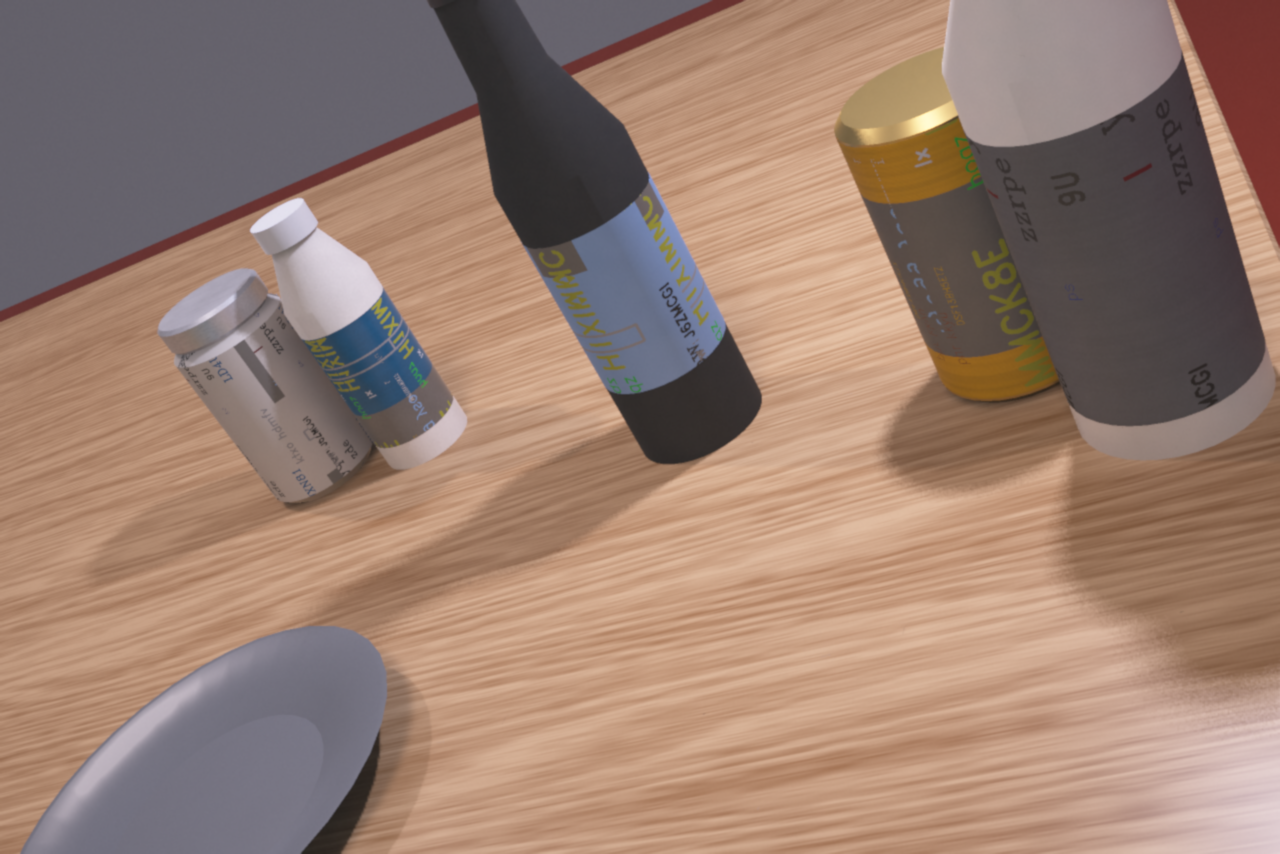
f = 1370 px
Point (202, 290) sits 28.7 inches from the camera.
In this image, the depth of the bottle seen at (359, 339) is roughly 26.9 inches.
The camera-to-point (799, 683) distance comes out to 17.8 inches.
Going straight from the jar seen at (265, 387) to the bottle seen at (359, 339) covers 2.4 inches.
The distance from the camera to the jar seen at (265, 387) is 27.8 inches.
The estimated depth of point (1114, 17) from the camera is 15.2 inches.
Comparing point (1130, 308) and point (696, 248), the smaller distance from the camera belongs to point (1130, 308).
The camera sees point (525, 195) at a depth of 21.1 inches.
